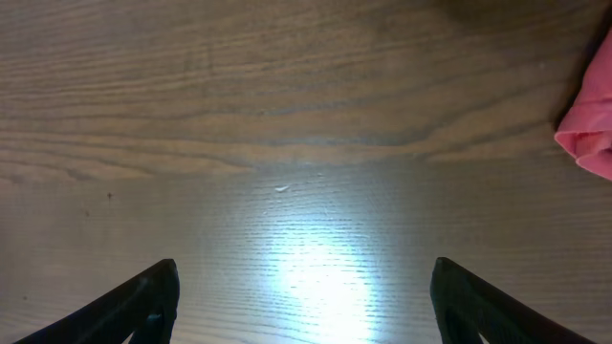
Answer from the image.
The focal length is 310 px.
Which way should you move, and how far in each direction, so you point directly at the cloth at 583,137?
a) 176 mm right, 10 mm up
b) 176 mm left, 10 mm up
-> a)
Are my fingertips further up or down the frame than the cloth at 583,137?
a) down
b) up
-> a)
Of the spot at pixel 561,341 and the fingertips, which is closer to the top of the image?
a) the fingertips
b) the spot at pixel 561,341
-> a)
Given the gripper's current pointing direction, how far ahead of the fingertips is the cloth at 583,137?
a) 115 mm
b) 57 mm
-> a)
